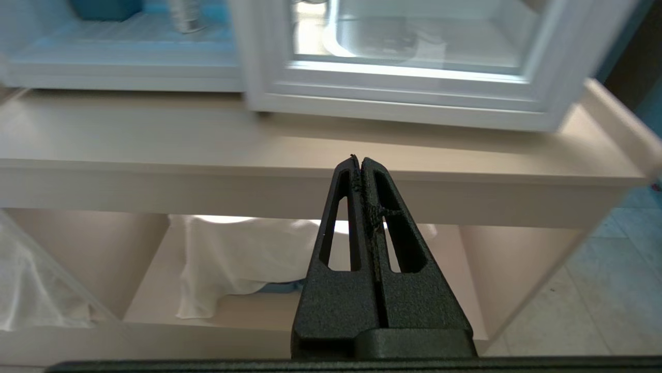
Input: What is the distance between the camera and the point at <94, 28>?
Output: approximately 51.9 centimeters
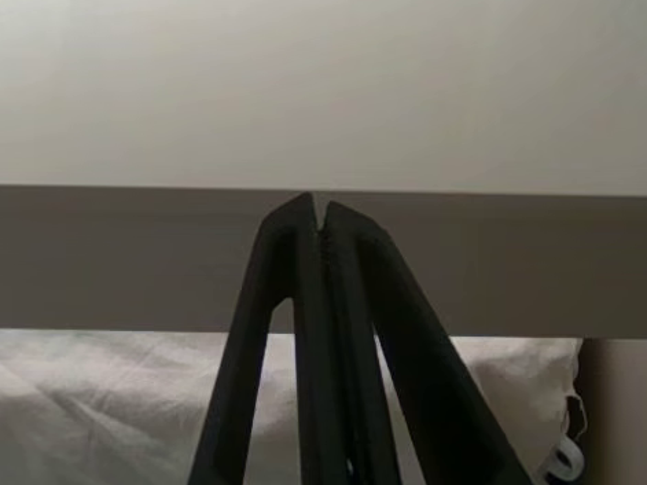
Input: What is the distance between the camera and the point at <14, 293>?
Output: approximately 43.2 centimeters
